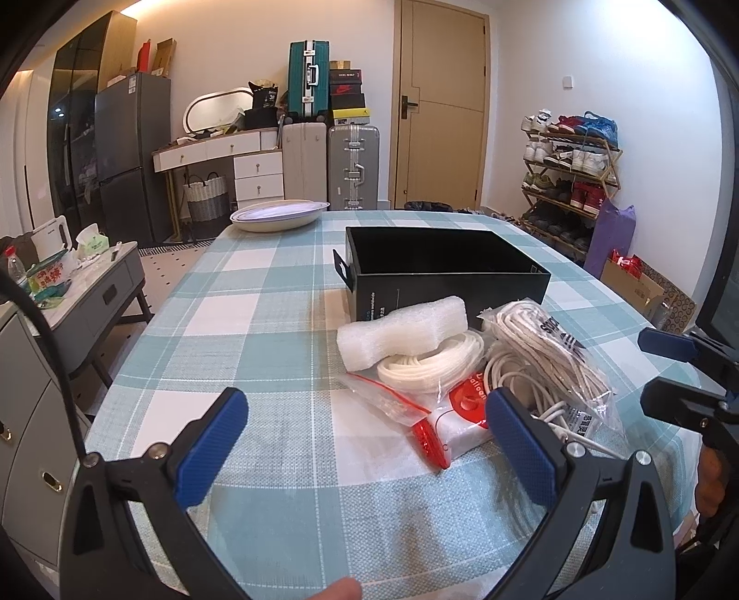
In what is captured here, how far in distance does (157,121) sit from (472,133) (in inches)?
107.61

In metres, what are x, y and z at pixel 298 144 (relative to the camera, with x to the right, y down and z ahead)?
(-0.461, -1.075, 1.614)

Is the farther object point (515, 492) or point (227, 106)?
point (227, 106)

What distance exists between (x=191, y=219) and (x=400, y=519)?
2.264m

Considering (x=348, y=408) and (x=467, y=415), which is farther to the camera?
(x=348, y=408)

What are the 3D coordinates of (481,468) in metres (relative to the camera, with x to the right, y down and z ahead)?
(0.071, 0.101, 0.146)

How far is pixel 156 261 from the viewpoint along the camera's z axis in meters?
1.512

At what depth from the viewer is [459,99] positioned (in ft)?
6.387

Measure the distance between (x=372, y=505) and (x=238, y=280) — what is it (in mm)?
310

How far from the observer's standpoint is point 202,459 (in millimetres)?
68

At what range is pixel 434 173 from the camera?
7.676ft

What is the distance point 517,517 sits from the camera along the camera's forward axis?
113 millimetres

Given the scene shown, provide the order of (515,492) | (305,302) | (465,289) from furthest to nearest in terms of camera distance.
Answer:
(305,302) → (465,289) → (515,492)

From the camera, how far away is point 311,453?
0.155m

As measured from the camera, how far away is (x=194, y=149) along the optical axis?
1.462 m

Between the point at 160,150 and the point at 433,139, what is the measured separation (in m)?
2.240

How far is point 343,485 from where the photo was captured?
0.138 m

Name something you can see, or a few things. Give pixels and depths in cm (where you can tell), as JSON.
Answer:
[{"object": "door", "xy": [440, 106], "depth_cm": 197.9}, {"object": "shoe rack", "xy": [570, 170], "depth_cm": 113.5}, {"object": "shallow plate", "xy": [279, 215]}, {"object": "matt black cardboard box", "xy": [443, 273]}, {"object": "white foam sheet", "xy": [402, 330], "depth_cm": 18.6}, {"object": "woven check cloth", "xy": [287, 323], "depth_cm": 26.9}]
